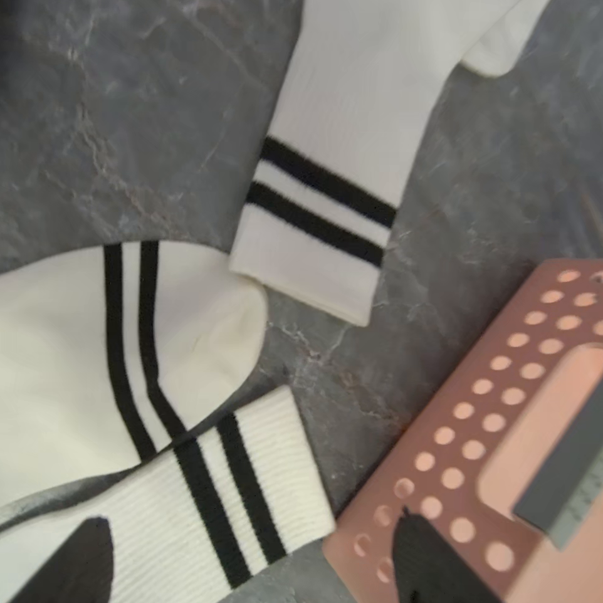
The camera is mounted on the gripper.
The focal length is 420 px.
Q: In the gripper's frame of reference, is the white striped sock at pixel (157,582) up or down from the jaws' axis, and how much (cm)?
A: In the gripper's frame, the vertical correction needed to align with the white striped sock at pixel (157,582) is 8.6 cm down.
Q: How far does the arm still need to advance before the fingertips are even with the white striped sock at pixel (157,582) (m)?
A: It's 0.044 m.
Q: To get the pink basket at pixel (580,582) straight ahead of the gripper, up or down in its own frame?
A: For pointing at the pink basket at pixel (580,582), the required vertical shift in the gripper's own frame is down.
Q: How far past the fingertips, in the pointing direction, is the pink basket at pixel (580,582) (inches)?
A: 4.7 in.
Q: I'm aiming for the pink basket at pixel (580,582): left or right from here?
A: Right for the pink basket at pixel (580,582).
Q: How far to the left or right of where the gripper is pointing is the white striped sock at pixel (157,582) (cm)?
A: For the white striped sock at pixel (157,582): 3.6 cm to the left.
